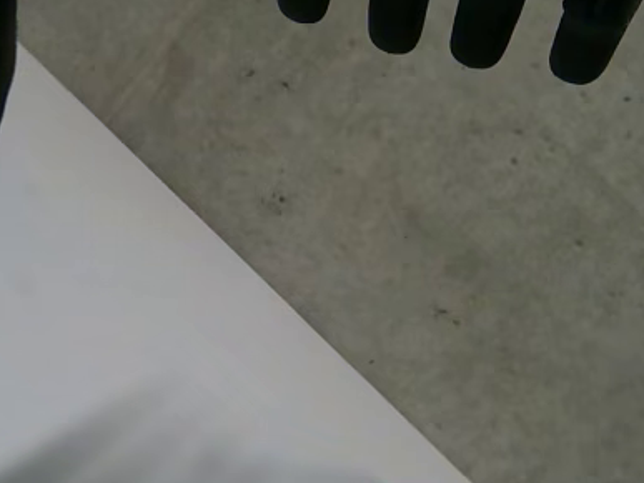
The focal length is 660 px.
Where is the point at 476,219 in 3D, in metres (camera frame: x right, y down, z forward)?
(0.151, -0.021, 0.660)

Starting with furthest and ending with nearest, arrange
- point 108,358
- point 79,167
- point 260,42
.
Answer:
point 260,42 > point 79,167 > point 108,358

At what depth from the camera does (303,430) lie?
0.488 m

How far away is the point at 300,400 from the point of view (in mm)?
528

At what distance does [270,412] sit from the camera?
0.473m

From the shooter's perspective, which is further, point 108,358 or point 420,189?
point 420,189

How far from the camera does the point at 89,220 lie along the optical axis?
0.499m

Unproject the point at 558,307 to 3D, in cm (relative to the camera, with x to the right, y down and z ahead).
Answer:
(22.9, 6.5, 65.1)

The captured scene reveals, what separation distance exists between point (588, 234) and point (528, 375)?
15.0 cm

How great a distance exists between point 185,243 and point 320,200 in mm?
154

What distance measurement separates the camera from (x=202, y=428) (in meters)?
0.389

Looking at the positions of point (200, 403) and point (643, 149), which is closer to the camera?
point (200, 403)

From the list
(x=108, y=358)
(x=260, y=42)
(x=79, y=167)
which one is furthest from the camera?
(x=260, y=42)

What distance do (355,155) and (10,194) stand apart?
0.348 metres

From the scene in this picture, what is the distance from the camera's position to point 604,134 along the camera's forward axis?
0.630 metres

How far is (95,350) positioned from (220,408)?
96mm

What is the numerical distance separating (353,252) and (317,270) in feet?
0.144

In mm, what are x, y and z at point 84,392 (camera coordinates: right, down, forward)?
(-126, 80, 336)

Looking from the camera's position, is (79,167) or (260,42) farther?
(260,42)

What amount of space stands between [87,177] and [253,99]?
0.208m

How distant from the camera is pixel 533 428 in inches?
26.23

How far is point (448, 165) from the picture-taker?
66.1cm

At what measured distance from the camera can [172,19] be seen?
2.320 ft
